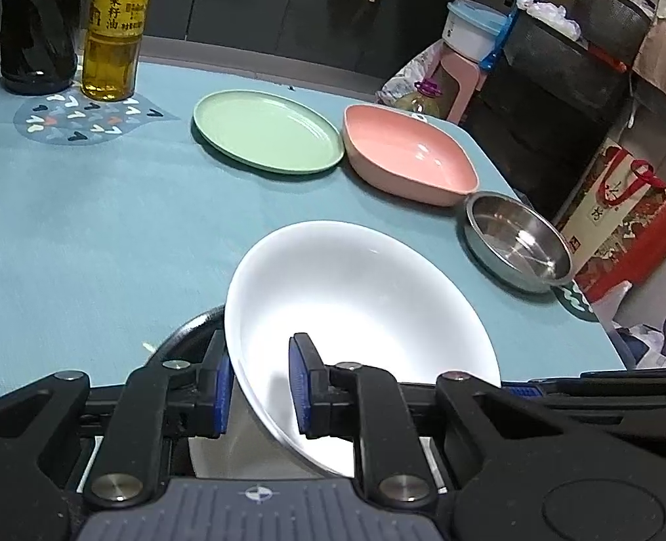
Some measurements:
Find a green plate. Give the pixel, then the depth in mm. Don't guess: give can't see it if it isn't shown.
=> (266,131), 447mm
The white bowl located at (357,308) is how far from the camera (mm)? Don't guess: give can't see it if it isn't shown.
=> roughly 195mm
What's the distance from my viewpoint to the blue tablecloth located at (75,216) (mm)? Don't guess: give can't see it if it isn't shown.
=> roughly 295mm
